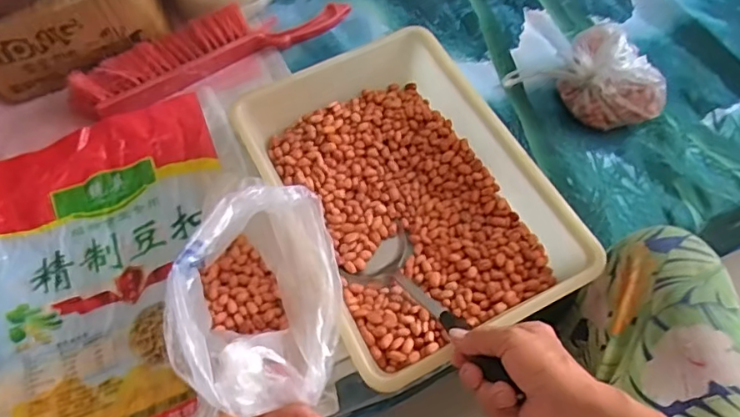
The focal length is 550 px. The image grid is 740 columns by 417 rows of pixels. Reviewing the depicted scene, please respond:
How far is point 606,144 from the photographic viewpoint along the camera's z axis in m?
0.705

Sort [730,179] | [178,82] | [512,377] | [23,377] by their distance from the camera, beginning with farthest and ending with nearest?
[178,82], [730,179], [23,377], [512,377]

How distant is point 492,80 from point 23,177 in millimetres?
624

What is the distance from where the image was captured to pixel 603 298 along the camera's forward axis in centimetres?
54.8

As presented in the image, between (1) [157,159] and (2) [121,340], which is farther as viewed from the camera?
(1) [157,159]

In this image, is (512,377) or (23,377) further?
(23,377)

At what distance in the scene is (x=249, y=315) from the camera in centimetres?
56.4

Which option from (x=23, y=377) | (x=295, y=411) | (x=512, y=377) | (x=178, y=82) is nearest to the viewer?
(x=512, y=377)

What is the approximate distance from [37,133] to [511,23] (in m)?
0.688

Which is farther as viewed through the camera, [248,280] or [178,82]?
[178,82]

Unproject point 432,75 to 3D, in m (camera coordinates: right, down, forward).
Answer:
(0.078, -0.168, 0.691)

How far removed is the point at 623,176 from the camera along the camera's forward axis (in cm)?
67.6

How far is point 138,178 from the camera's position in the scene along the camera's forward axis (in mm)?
697

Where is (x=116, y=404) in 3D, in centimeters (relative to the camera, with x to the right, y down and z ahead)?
(-26.8, 20.7, 57.9)

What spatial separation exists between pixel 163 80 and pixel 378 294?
1.388ft

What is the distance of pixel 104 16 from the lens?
0.715 meters

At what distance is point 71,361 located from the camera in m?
0.605

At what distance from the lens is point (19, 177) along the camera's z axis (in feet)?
2.272

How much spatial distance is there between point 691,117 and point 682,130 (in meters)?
0.030

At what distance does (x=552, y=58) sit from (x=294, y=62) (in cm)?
35.5

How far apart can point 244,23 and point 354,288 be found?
16.67 inches

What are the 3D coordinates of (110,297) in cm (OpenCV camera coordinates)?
(-30.0, 10.2, 63.3)

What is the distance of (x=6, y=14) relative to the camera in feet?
2.222
